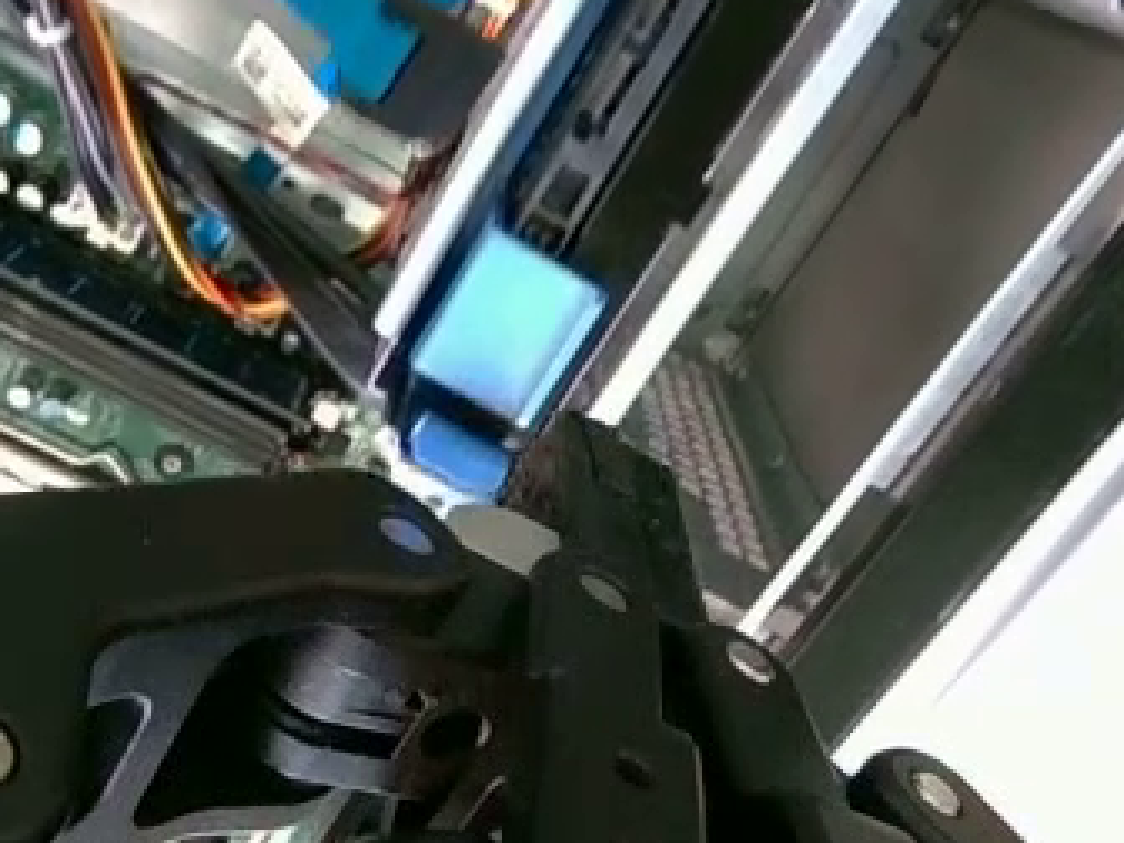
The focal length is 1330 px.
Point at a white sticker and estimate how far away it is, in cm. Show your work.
Location: (296, 105)
Edge pixels: (244, 38), (314, 128)
Span in the image = √((314 − 244)² + (128 − 38)²) = 114 px
Real span ≈ 2.5 cm
Distance from the camera = focal length × real span / span in the image = 1330 × 2.5 / 114 = 29.2 cm
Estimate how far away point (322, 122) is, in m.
0.30
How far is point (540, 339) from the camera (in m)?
0.21
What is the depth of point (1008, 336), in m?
0.20
